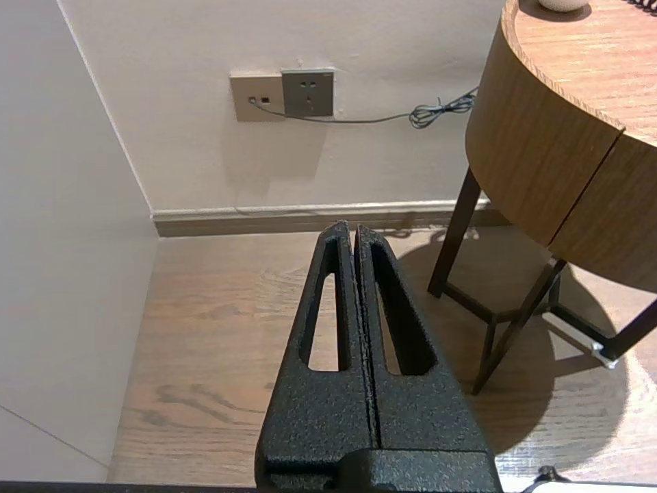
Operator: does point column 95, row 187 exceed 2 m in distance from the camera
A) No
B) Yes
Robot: A
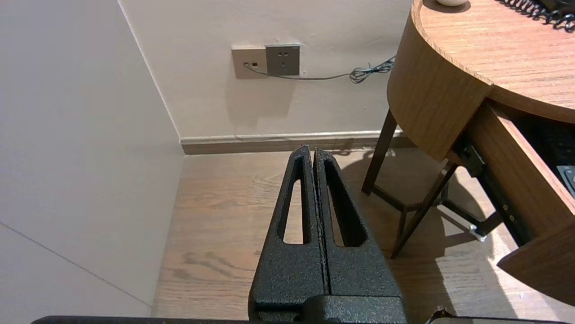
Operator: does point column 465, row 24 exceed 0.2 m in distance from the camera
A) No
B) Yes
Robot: B
